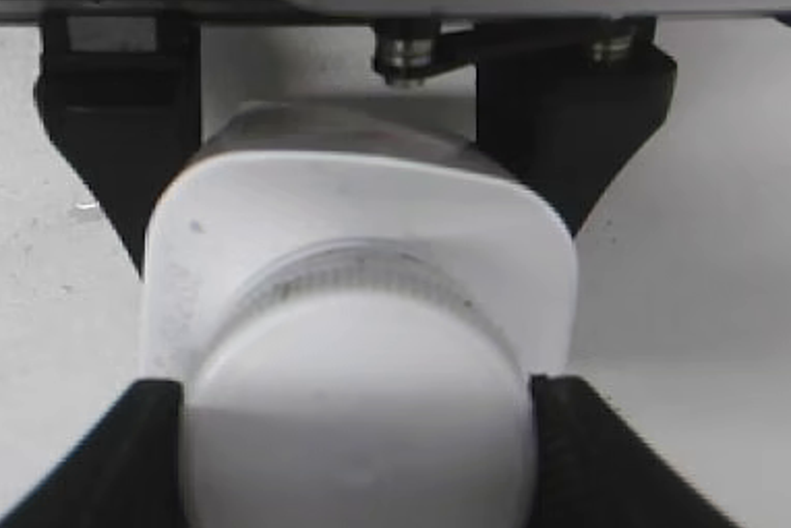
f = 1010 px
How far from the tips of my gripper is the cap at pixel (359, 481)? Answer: Approximately 15 millimeters.
